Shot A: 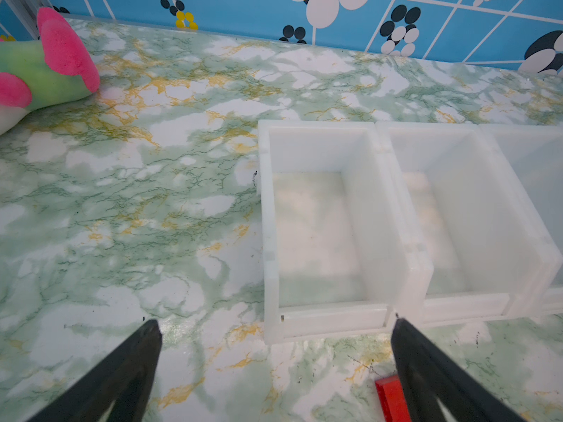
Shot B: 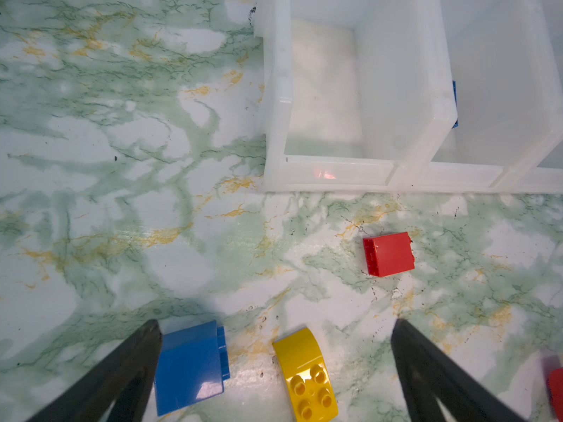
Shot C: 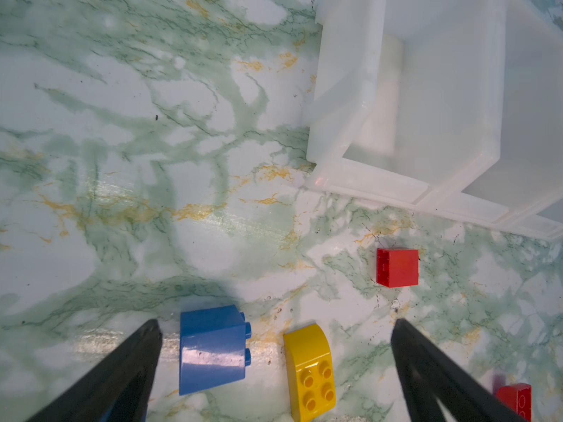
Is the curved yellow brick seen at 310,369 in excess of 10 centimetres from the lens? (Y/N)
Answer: Y
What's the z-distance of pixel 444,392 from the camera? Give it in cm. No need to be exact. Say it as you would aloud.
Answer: seven centimetres
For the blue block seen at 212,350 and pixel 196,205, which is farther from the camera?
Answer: pixel 196,205
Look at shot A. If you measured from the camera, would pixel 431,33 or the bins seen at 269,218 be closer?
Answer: the bins seen at 269,218
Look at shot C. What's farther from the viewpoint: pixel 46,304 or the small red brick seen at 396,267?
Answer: the small red brick seen at 396,267
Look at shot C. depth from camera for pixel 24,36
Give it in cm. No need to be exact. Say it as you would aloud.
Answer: thirteen centimetres
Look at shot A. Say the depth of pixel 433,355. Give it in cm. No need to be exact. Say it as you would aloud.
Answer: eight centimetres
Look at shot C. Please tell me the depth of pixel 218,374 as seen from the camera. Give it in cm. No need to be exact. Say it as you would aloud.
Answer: fifteen centimetres
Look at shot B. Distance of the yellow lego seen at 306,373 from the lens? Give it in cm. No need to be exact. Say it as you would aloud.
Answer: eighteen centimetres
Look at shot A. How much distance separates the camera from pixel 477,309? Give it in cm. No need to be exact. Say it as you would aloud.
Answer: twenty-three centimetres
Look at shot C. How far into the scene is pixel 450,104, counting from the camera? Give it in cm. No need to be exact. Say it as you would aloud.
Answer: twenty centimetres
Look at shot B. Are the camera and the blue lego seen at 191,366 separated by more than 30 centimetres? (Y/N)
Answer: N
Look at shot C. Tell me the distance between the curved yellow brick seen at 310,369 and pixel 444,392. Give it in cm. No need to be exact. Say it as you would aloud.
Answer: fourteen centimetres
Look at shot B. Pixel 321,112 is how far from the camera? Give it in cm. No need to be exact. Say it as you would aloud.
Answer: twenty-three centimetres
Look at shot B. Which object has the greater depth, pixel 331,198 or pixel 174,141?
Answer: pixel 331,198
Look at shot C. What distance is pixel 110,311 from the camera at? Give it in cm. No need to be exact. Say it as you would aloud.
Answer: fifteen centimetres
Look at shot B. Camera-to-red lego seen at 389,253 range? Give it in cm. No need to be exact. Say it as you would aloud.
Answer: twenty-two centimetres
